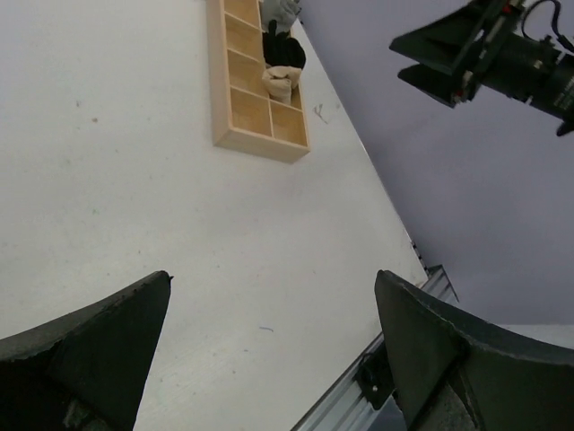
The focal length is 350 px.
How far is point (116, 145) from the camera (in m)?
0.455
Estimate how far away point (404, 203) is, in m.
0.845
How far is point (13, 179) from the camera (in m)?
0.375
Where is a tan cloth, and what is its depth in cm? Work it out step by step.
Pixel: (280, 78)
Edge pixels: (275, 98), (284, 66)
Apparent size = √((284 − 275)² + (98 − 66)²) = 33 px
Physical size ≈ 5.3 cm
Depth = focal length × physical size / apparent size = 350 × 5.3 / 33 = 56.2 cm
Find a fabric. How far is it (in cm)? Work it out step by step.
Pixel: (283, 49)
Edge pixels: (263, 34), (301, 69)
Apparent size = √((301 − 263)² + (69 − 34)²) = 52 px
Physical size ≈ 9.1 cm
Depth = focal length × physical size / apparent size = 350 × 9.1 / 52 = 61.2 cm
